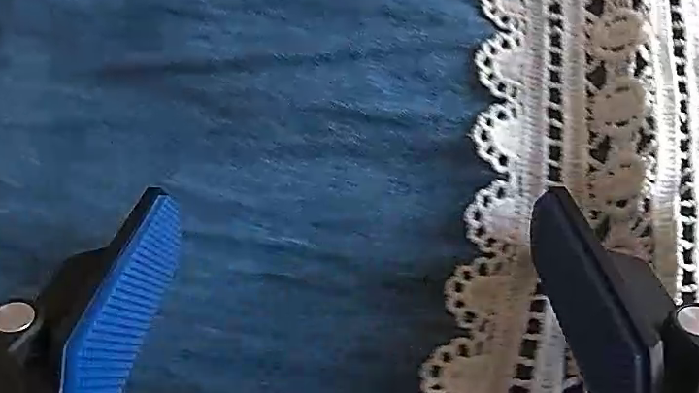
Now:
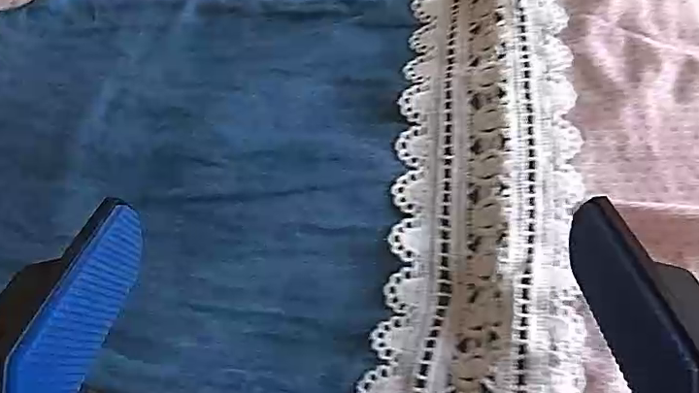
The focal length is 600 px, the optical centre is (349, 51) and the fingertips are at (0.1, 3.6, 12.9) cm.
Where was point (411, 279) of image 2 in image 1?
[506, 199]
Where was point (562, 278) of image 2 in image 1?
out of view
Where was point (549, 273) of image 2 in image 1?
out of view
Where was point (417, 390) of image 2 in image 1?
[519, 384]
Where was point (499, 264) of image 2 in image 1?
[646, 182]
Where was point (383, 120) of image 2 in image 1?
out of view
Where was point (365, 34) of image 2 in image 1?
out of view
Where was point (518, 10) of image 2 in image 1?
out of view
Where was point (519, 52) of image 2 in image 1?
out of view
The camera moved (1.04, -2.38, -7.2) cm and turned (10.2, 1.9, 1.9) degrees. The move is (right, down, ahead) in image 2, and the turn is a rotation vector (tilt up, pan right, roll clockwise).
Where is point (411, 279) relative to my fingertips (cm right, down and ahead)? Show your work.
In image 1: (506, 199)
Lens distortion: small
Corrected for the turn = (506, 199) rotated by (-10.2, -1.9, -1.9) degrees = (501, 312)
Disparity in x = 501 - 411 = 90 px
Pixels from centre = 501 - 349 = 152 px
Depth = (focal length * move right - pixels from centre * move ahead) / disparity = (600 * 1.04 - 152 * (-7.2)) / 90 = (624 - (-1094.4)) / 90 = 1718.4 / 90 = 19.1 cm
Right of the camera ≈ 2.1 cm
Down from the camera ≈ 7.6 cm
From the fingertips = (right, down, depth) - fingertips = (2.1, 7.6, 19.1) - (0.1, 3.6, 12.9) = (2.0, 4.0, 6.2) cm
Between the fingers? no
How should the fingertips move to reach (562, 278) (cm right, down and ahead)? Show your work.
In image 1: out of view, so can't triangulate
Depth by eye ≈ 17.4 cm
Right of the camera ≈ 6.9 cm
Down from the camera ≈ 7.3 cm
From the fingertips = (right, down, depth) - fingertips = (6.9, 7.3, 17.4) - (0.1, 3.6, 12.9) = (6.8, 3.7, 4.5) cm
Between the fingers? no
